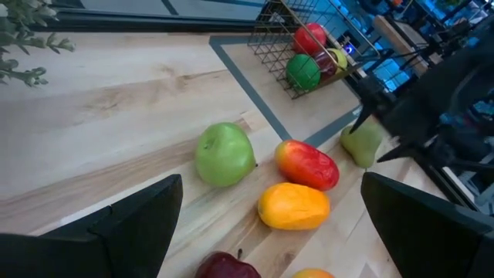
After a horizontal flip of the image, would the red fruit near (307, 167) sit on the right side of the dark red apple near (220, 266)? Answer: no
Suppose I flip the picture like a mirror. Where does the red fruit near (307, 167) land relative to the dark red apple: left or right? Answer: left
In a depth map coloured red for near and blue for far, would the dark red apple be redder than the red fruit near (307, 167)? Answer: yes
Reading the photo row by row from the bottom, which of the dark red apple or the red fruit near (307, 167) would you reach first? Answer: the dark red apple
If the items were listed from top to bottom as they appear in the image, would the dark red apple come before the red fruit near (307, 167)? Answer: no
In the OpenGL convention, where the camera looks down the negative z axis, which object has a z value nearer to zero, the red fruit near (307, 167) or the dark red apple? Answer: the dark red apple
